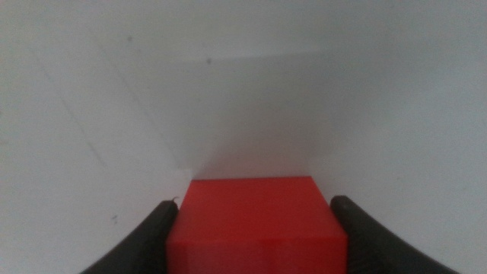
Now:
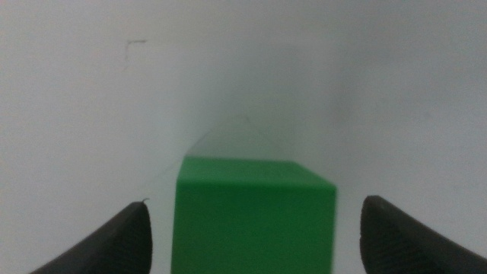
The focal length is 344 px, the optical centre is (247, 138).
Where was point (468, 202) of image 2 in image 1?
out of view
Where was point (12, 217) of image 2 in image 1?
out of view
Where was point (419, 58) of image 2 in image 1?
out of view
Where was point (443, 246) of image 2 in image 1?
on the gripper
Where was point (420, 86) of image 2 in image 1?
out of view
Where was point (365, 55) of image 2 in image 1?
out of view
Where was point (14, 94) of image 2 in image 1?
out of view
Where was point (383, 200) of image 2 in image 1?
on the gripper
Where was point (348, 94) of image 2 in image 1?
out of view
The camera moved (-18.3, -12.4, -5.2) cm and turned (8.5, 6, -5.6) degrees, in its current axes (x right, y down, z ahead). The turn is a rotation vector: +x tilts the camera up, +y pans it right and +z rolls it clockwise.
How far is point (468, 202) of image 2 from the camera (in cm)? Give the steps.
Same point in image 1: out of view, so can't triangulate
Depth ≈ 17.5 cm
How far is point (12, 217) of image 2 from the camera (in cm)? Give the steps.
Same point in image 1: out of view, so can't triangulate
Depth ≈ 14.7 cm
